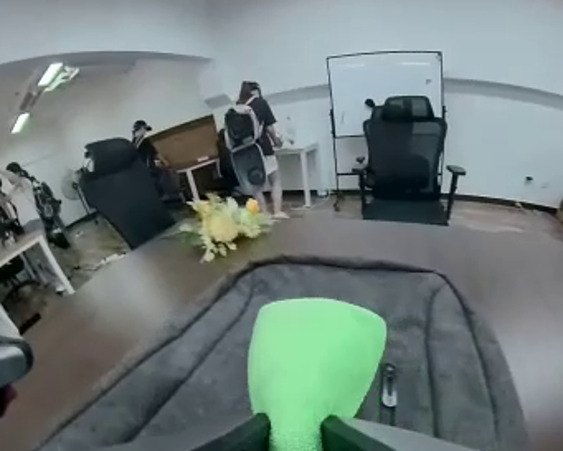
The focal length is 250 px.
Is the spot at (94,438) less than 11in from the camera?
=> Yes
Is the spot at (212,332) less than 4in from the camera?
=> No
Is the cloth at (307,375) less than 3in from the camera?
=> No
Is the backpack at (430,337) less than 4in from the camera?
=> No
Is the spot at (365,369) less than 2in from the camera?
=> No
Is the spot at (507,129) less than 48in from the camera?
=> No
